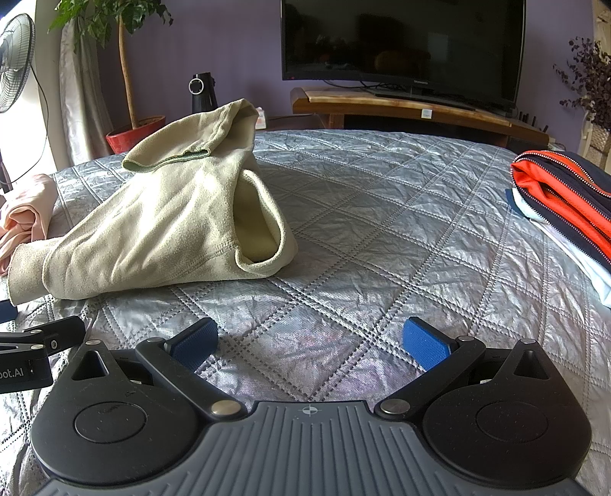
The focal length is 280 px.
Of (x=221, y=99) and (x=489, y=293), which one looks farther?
(x=221, y=99)

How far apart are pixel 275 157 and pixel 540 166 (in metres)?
0.288

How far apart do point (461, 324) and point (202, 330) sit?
0.135 m

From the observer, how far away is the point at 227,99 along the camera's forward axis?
1054 millimetres

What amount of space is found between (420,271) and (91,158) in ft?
3.866

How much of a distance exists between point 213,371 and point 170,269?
0.063 meters

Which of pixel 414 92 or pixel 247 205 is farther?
pixel 414 92

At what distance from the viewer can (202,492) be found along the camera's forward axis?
3.3 centimetres

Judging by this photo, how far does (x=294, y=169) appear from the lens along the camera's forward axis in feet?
0.996

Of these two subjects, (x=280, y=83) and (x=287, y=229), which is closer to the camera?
(x=287, y=229)

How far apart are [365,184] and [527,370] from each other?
234 mm

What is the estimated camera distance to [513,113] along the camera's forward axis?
100.9 centimetres

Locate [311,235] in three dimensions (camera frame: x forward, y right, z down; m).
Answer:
(0.207, 0.000, -0.017)

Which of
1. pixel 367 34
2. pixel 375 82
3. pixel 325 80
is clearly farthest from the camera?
pixel 325 80

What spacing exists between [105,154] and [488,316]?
1242 millimetres

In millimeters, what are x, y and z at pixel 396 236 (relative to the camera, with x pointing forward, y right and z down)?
(207, 64, -17)

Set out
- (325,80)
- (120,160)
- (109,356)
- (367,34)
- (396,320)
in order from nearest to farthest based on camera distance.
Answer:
(109,356) < (396,320) < (120,160) < (367,34) < (325,80)

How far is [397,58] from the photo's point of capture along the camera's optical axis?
2.570ft

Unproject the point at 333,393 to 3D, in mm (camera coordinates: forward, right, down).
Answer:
(116, 10, 60)

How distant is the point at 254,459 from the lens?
39 millimetres

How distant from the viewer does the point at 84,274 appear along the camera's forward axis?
0.432 ft

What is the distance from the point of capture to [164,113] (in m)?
1.040

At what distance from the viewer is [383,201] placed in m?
0.249
